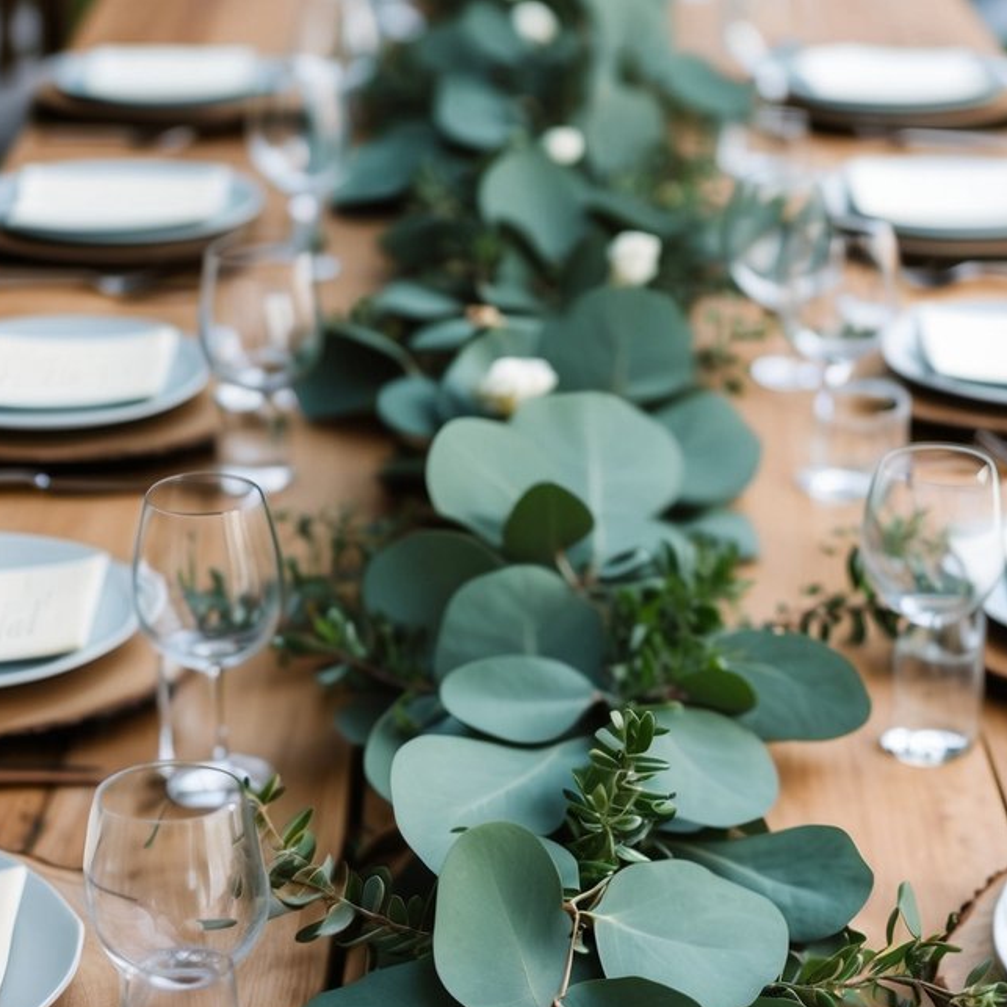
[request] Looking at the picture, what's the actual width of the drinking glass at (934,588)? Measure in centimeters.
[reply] 6.6 centimeters.
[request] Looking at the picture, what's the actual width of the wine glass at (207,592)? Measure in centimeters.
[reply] 8.1 centimeters.
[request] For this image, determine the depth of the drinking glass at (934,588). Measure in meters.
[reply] 1.853 meters.
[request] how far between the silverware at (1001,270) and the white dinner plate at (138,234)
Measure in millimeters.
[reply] 702 millimeters.
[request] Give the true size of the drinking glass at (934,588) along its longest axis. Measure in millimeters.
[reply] 191 millimeters.
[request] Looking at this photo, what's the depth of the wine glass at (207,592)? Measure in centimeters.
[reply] 177.4 centimeters.
